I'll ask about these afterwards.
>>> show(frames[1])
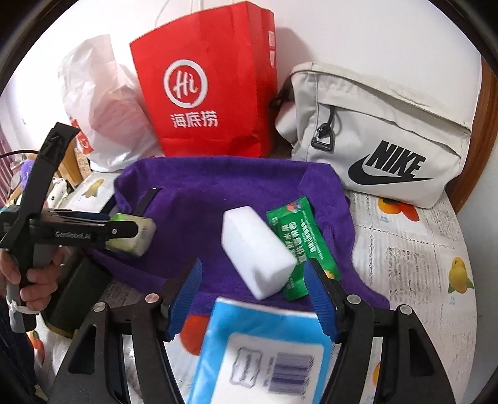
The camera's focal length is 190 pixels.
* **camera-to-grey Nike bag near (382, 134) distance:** 19.4 centimetres
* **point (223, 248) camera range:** 22.1 centimetres
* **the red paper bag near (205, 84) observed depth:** 23.1 centimetres
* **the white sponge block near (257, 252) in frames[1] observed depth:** 15.9 centimetres
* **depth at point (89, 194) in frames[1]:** 33.2 centimetres
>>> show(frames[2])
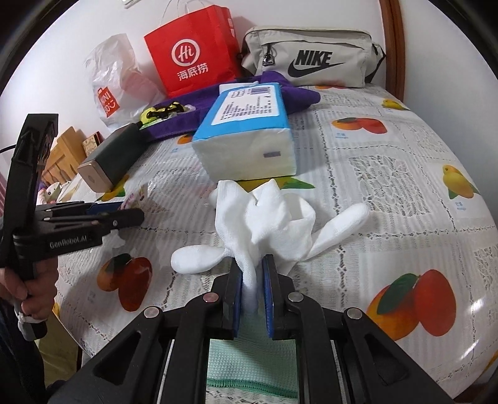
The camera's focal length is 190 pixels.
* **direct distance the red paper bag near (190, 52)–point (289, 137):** 46.3 centimetres
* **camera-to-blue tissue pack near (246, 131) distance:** 14.9 centimetres
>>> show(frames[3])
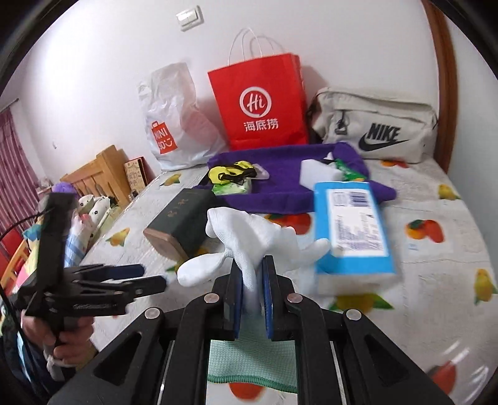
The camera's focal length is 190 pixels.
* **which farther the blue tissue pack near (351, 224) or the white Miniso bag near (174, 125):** the white Miniso bag
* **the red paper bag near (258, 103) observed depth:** 43.6 centimetres
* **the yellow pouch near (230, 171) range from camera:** 40.1 centimetres
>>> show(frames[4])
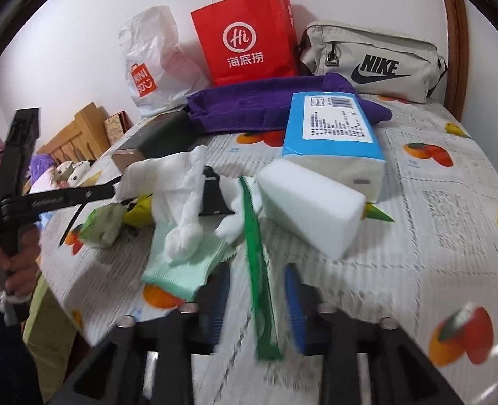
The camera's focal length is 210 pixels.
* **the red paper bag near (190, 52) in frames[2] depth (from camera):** 36.0 centimetres
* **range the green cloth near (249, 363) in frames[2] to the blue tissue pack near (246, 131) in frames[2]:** 16.9 centimetres
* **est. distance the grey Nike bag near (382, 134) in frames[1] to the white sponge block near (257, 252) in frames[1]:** 21.8 centimetres
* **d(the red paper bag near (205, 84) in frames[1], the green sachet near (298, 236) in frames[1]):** 24.7 centimetres
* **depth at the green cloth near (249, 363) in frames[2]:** 8.7 centimetres
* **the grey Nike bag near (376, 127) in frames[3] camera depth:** 35.7 centimetres
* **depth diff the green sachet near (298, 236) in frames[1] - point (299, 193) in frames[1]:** -5.2 centimetres
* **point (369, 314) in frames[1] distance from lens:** 6.1 centimetres
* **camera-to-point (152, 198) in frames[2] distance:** 20.8 centimetres
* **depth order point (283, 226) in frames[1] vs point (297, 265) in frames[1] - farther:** point (283, 226) in frames[1]
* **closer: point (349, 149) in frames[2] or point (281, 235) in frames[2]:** point (281, 235) in frames[2]
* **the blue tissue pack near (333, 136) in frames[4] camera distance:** 16.8 centimetres
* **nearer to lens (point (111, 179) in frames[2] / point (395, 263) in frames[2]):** point (395, 263) in frames[2]
